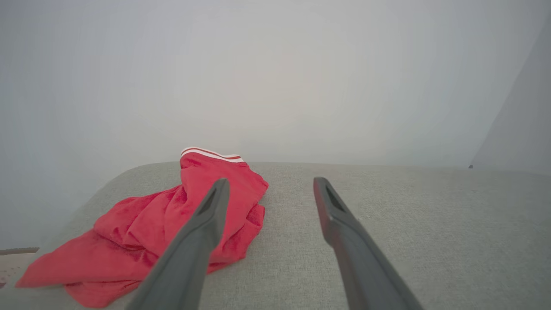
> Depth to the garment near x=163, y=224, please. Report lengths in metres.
around 0.215 m
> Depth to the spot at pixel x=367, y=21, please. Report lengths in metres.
around 0.453 m
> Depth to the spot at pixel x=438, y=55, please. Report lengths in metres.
around 0.500 m
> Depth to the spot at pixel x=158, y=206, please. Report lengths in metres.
around 0.235 m
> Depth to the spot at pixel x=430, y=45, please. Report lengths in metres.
around 0.488 m
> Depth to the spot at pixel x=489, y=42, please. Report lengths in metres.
around 0.496 m
